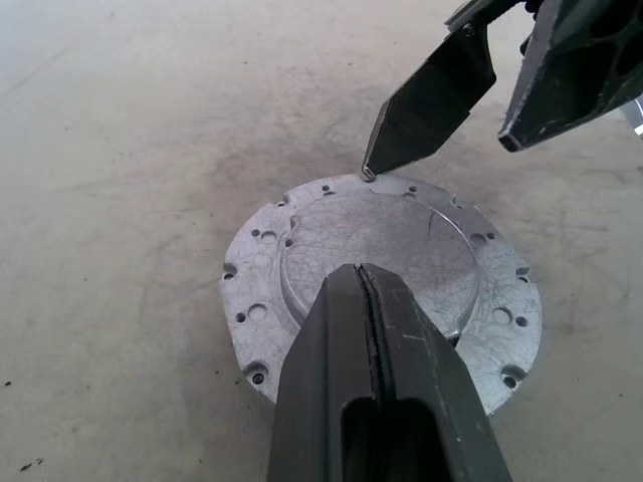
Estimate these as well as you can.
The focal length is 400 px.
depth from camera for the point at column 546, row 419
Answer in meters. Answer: Roughly 0.120 meters
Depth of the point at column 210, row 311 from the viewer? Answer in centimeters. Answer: Roughly 14.0 centimeters
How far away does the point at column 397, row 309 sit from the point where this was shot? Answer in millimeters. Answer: Roughly 71 millimeters
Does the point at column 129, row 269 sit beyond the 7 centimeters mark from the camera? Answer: Yes
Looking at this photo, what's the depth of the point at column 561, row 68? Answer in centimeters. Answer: Roughly 7.8 centimeters
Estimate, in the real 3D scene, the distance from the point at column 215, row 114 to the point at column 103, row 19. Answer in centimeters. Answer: Roughly 16.0 centimeters
